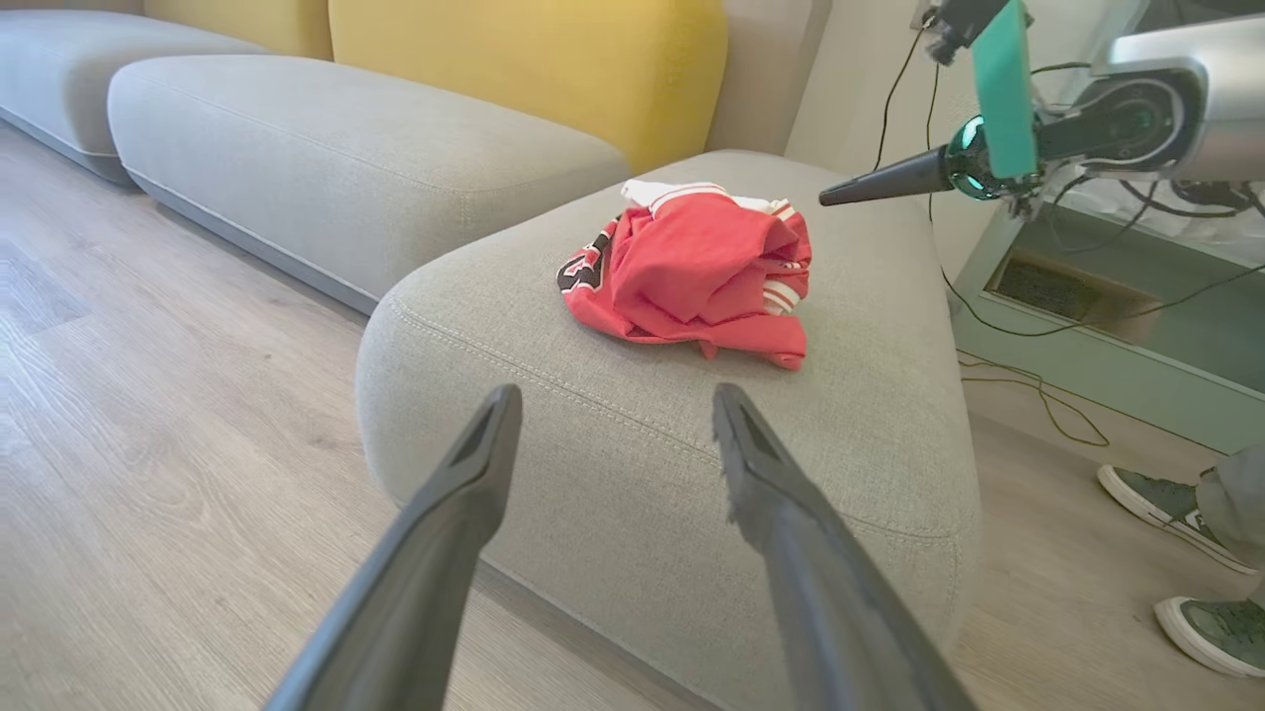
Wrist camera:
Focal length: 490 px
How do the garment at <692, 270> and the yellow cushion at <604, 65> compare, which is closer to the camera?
The garment is closer to the camera.
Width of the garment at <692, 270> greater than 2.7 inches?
Yes
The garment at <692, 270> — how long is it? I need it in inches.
Roughly 7.2 inches.
